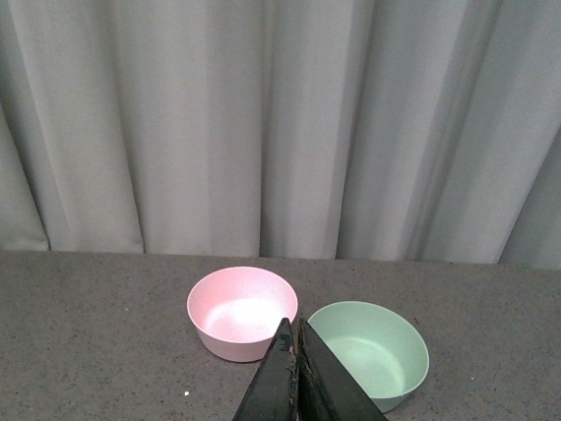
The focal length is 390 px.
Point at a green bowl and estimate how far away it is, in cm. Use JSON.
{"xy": [381, 349], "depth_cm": 41.2}
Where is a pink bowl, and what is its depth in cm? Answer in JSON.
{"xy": [238, 305], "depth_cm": 47.2}
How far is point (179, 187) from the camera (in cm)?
51.9
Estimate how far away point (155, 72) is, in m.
0.439
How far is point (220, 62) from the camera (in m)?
0.421
